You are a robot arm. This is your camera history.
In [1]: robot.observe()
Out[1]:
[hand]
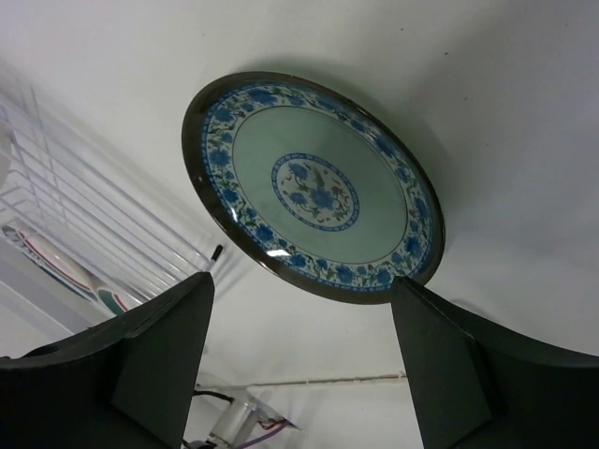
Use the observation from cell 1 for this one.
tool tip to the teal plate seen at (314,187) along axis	6.5 centimeters.
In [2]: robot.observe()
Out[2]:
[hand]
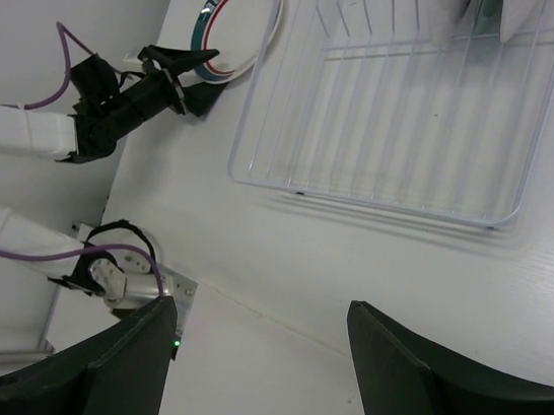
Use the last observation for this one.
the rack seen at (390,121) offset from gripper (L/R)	15.6 centimeters right.
